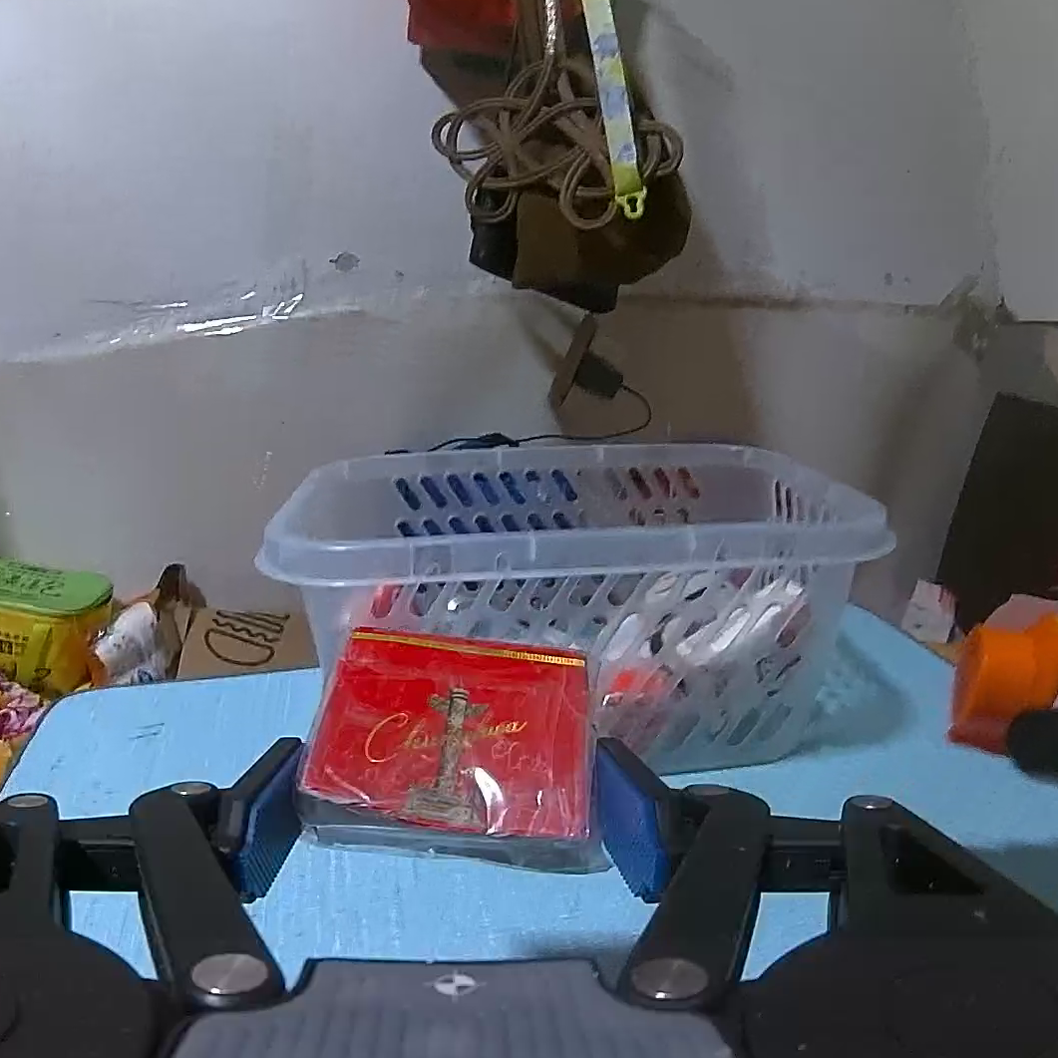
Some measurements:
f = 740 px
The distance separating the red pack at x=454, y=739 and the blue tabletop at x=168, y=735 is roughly 31.2 cm.
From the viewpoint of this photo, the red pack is 13.5 cm away.
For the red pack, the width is 5.1 cm.
